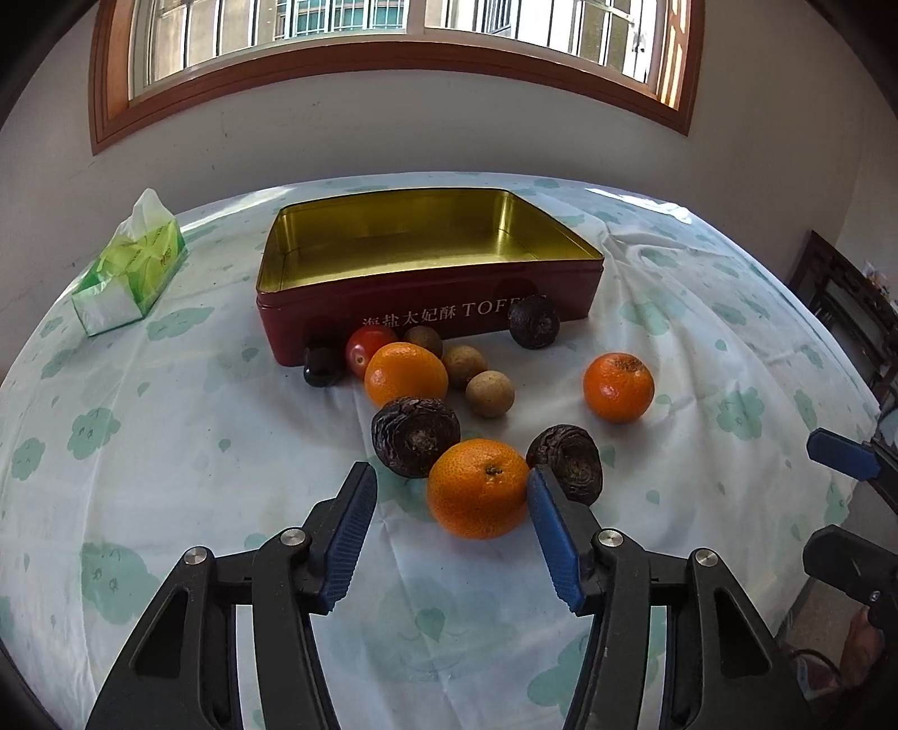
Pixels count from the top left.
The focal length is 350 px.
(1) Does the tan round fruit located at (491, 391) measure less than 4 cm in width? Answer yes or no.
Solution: yes
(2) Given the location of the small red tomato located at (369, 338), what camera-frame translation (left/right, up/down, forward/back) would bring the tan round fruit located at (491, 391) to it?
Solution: left by 6.2 cm, up by 2.8 cm, forward by 1.1 cm
